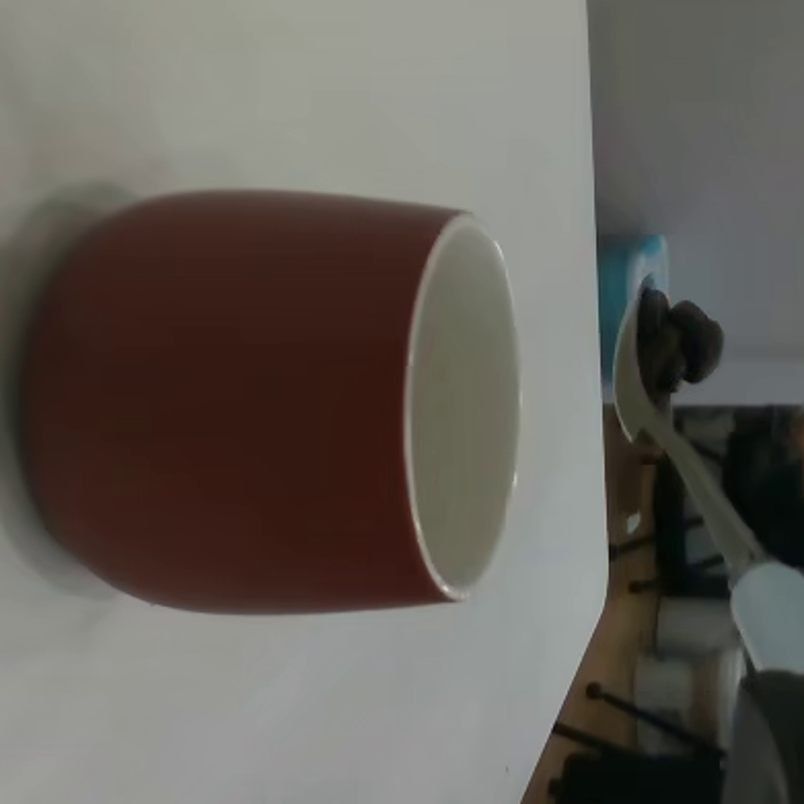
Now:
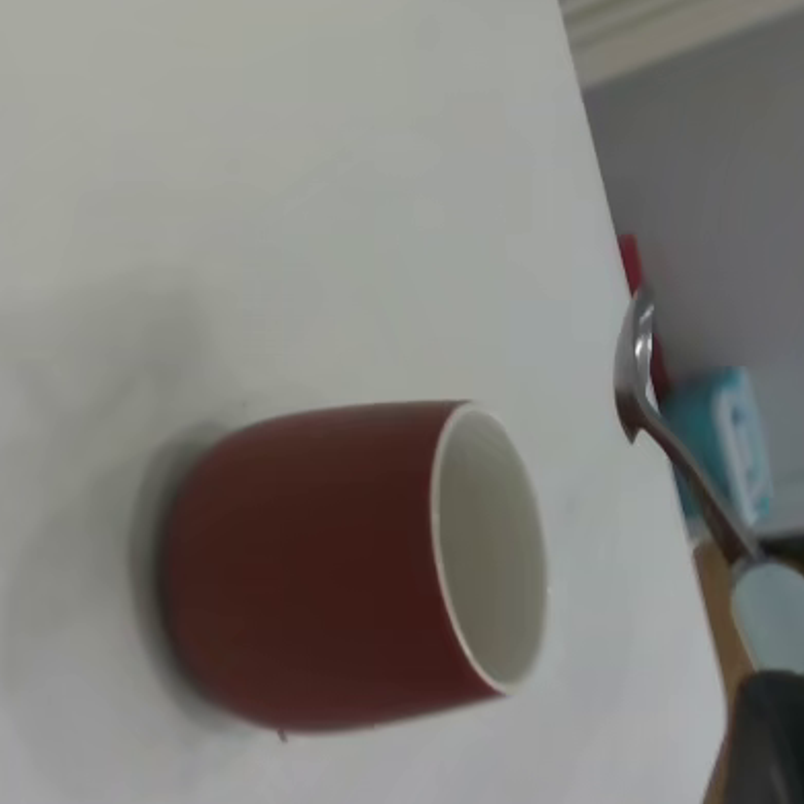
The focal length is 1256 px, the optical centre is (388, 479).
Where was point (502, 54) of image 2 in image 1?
out of view
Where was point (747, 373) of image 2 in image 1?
[666, 240]
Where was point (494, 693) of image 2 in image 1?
[444, 599]
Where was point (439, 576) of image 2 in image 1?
[409, 445]
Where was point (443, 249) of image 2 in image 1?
[414, 24]
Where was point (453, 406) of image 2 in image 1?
[448, 215]
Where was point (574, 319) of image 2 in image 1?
[536, 143]
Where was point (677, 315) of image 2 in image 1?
[610, 163]
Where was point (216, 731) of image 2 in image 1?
[73, 590]
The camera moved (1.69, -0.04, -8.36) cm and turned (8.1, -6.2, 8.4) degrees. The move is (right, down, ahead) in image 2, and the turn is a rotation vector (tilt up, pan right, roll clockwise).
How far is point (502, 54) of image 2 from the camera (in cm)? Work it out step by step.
In image 1: out of view, so can't triangulate
Depth by eye ≈ 68.4 cm
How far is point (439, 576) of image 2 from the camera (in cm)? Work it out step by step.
In image 1: (409, 445)
Lens distortion: small
With the camera's turn undone = (409, 445) rotated by (-8.1, 6.2, -8.4) degrees = (554, 610)
Parallax in x = 554 − 439 = 115 px
Pixels from centre = 554 − 388 = 166 px
Depth = (focal length × move right − pixels from centre × move ahead) / parallax = (1256 × 1.69 − 166 × (-8.36)) / 115 = (2122.64 − (-1387.76)) / 115 = 3510.4 / 115 = 30.5 cm
